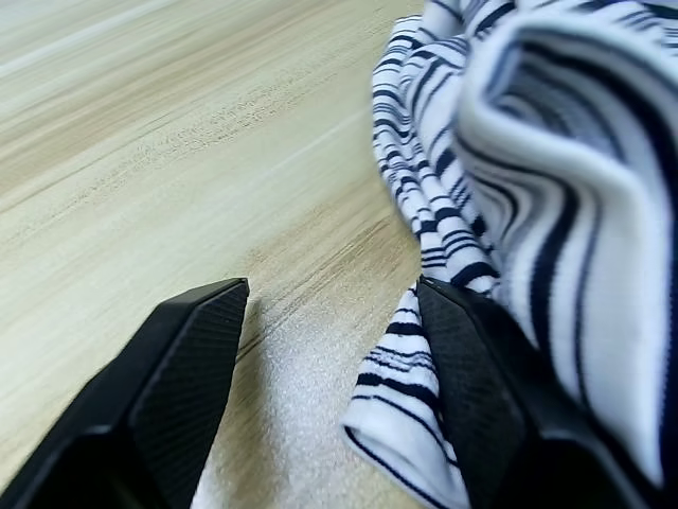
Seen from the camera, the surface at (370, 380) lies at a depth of 3.4 inches.
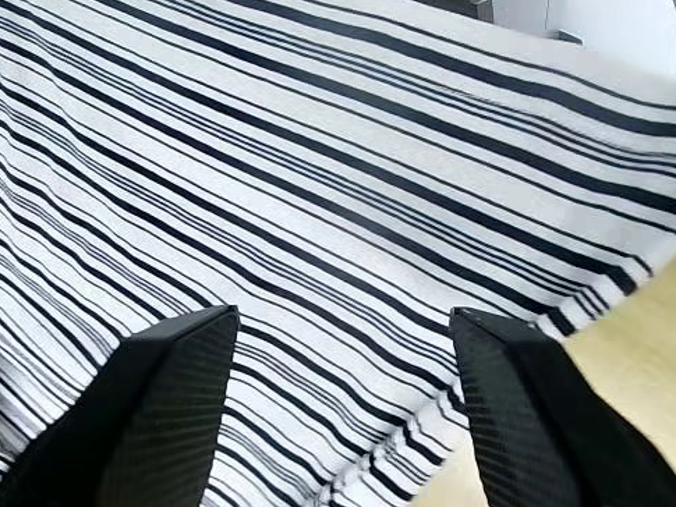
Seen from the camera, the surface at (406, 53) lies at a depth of 6.2 inches.
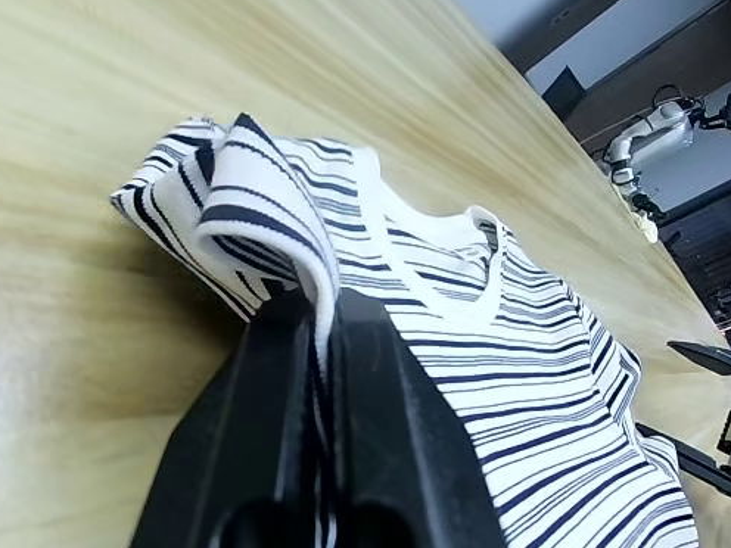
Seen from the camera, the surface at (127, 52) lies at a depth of 6.2 inches.
